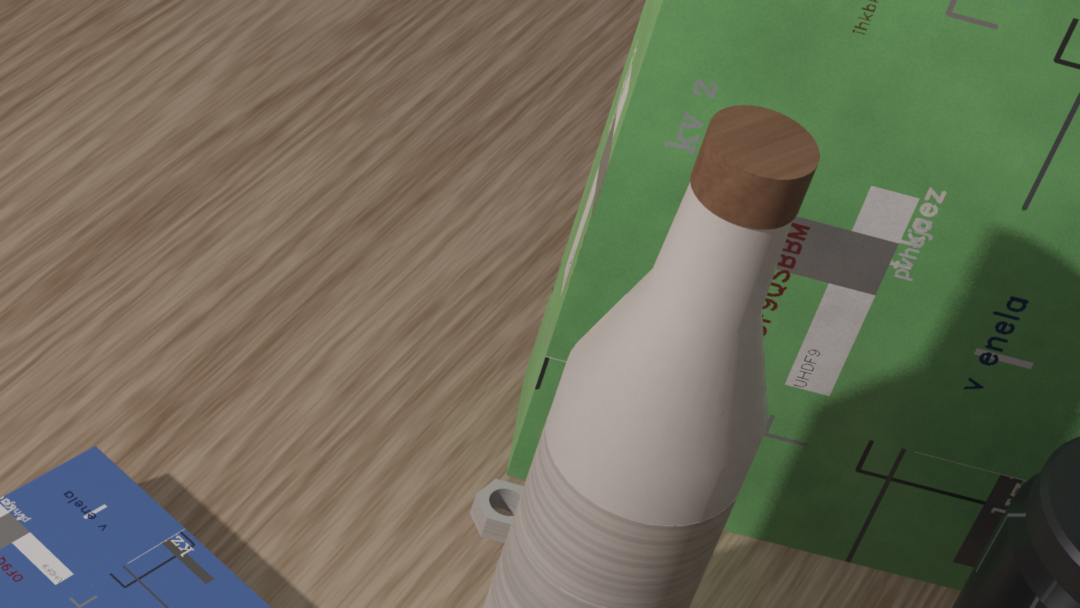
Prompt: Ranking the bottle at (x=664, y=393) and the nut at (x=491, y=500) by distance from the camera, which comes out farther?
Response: It's the nut.

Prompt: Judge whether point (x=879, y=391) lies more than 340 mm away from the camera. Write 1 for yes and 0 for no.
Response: 1

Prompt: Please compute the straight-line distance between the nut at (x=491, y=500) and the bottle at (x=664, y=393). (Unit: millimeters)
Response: Looks like 181 mm.

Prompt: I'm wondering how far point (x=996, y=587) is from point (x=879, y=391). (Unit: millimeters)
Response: It's about 90 mm.

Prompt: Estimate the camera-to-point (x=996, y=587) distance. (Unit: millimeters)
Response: Approximately 672 mm.

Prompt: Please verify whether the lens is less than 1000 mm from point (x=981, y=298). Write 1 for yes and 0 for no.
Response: 1

